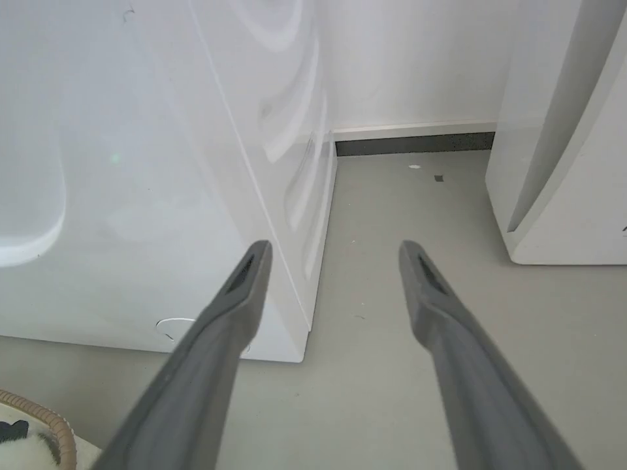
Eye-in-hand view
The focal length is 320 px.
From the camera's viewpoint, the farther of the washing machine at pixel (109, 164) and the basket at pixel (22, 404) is the basket.
